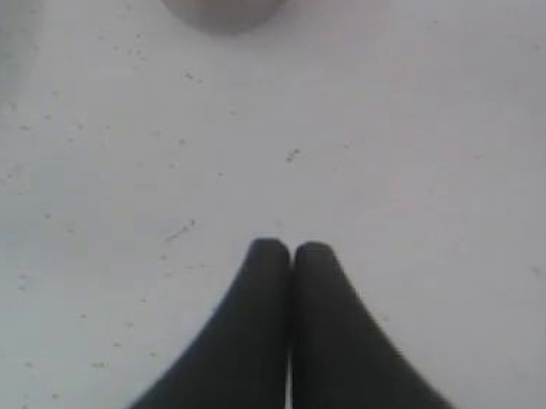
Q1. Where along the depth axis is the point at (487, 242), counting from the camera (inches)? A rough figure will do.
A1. That's 13 inches.

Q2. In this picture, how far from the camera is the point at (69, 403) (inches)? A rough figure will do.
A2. Depth: 12 inches.

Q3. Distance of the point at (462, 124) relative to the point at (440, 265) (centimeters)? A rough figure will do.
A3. Looks like 7 centimeters.

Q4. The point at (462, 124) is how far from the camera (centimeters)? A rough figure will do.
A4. The depth is 34 centimeters.

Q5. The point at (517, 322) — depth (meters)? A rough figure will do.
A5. Roughly 0.32 meters.

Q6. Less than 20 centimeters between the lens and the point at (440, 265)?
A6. No.

